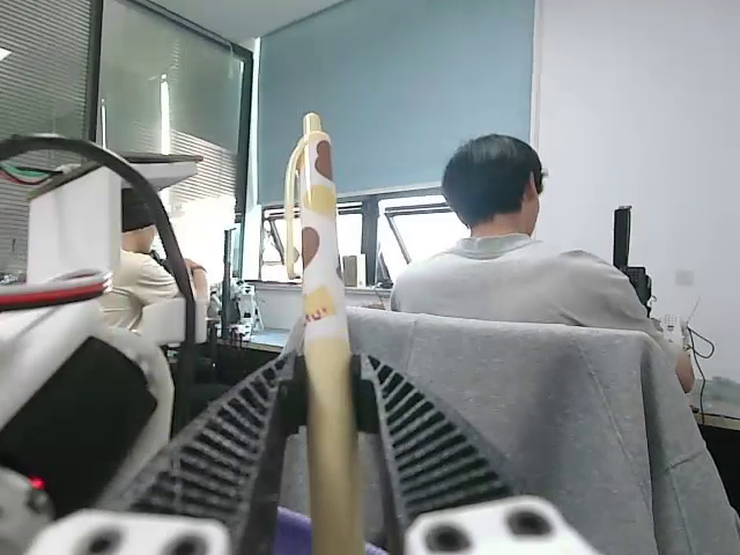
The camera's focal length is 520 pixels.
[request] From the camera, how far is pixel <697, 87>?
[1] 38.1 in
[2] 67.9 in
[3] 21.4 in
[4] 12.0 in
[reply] 2
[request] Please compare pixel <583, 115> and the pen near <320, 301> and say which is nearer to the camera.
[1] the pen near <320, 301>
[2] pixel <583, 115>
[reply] 1
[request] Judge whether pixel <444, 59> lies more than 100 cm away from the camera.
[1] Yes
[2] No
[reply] 1
